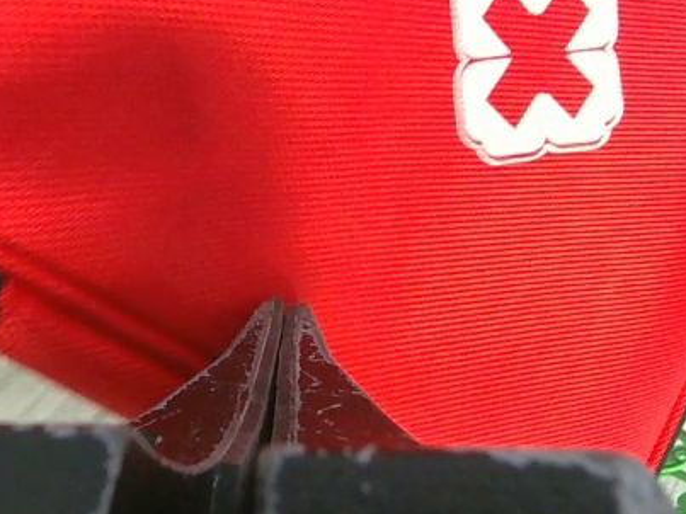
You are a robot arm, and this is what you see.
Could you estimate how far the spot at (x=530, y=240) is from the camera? It's roughly 180 mm from the lens.
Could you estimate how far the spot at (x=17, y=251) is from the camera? It's roughly 125 mm from the lens.
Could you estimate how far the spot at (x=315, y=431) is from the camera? It's roughly 79 mm from the lens.
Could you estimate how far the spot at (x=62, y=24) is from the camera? It's roughly 121 mm from the lens.
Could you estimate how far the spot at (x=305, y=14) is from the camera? It's roughly 141 mm from the lens.
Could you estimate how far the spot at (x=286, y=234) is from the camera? It's roughly 149 mm from the lens.
